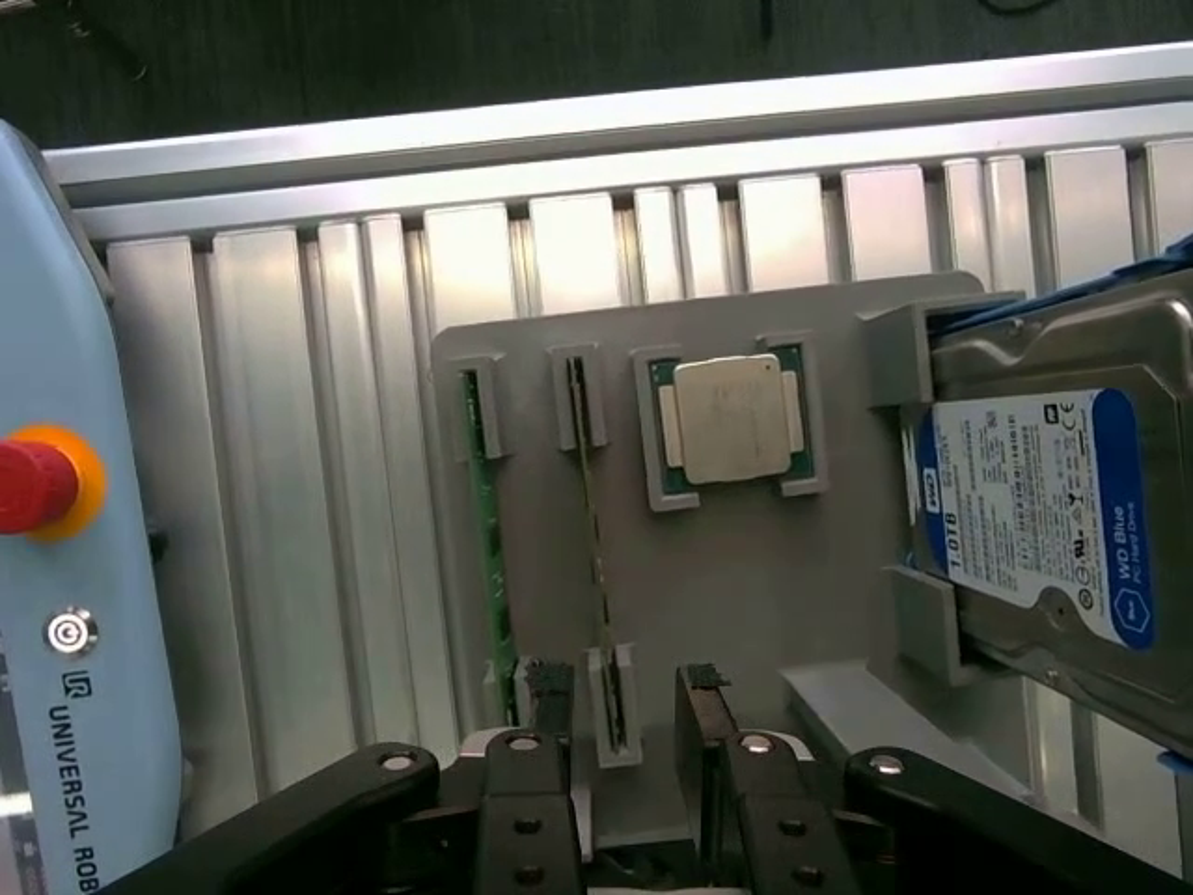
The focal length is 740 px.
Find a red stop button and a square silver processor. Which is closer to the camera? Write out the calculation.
Red stop button: at (40, 480), depth ≈ 21.8 cm
Square silver processor: at (731, 405), depth ≈ 25.8 cm
Compare the depths: 21.8 < 25.8
Closer: red stop button
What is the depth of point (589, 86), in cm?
112.0
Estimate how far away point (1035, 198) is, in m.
0.285
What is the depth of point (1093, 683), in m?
0.178
